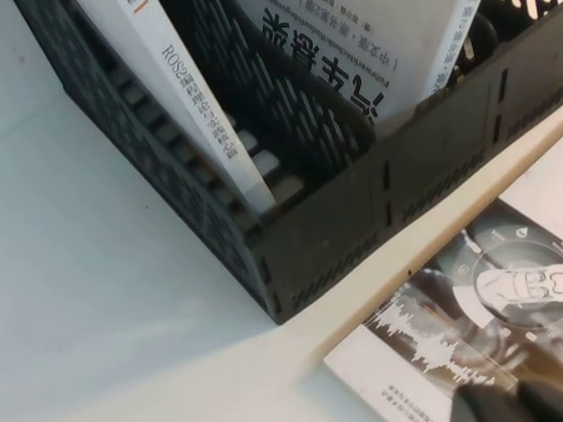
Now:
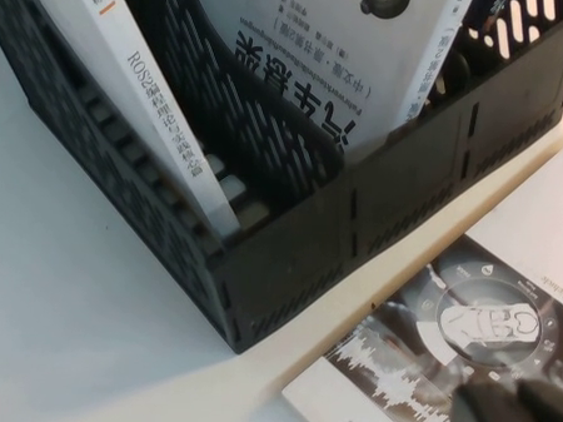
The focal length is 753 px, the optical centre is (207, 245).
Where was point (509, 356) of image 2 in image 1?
[546, 316]
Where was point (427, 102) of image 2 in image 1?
[455, 69]
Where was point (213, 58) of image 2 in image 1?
[241, 37]
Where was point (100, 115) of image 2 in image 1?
[133, 97]
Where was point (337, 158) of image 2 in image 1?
[368, 131]
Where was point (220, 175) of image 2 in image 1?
[253, 151]
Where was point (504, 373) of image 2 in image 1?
[541, 333]
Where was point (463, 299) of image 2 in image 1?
[498, 263]
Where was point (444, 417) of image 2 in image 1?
[483, 378]
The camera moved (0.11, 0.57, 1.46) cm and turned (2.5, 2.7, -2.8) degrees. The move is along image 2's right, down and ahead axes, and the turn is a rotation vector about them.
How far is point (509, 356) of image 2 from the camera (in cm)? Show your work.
Match in image 1: (546, 316)
Lens distortion: small
With the camera's turn undone = (546, 316) rotated by (-2.5, -2.7, 2.8) degrees = (501, 363)
Parallax in x = 501 - 509 = -8 px, too small to triangulate
Depth ≈ 36.7 cm
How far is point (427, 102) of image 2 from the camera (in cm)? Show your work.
Match in image 1: (455, 69)
Lens distortion: small
With the camera's turn undone = (455, 69) rotated by (-2.5, -2.7, 2.8) degrees = (422, 117)
Parallax in y = 117 - 102 = 15 px
Pixels from centre = 117 - 245 = -128 px
Depth = (focal length * move down - pixels from centre * move ahead) / parallax = (753 * 0.57 - (-128) * 1.46) / 15 = (429.21 - (-186.88)) / 15 = 616.09 / 15 = 41.1 cm
